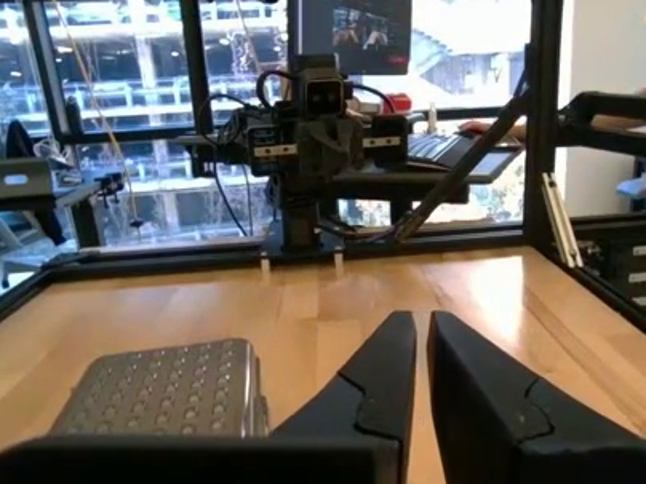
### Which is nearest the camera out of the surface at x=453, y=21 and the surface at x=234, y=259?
surface at x=234, y=259

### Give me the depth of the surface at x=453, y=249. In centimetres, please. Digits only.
78.6

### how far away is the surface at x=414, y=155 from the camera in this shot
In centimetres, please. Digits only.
109.3

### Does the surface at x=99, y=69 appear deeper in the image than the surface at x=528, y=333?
Yes

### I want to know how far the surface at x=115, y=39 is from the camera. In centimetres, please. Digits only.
332.5

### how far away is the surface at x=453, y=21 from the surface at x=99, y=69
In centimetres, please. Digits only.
224.1

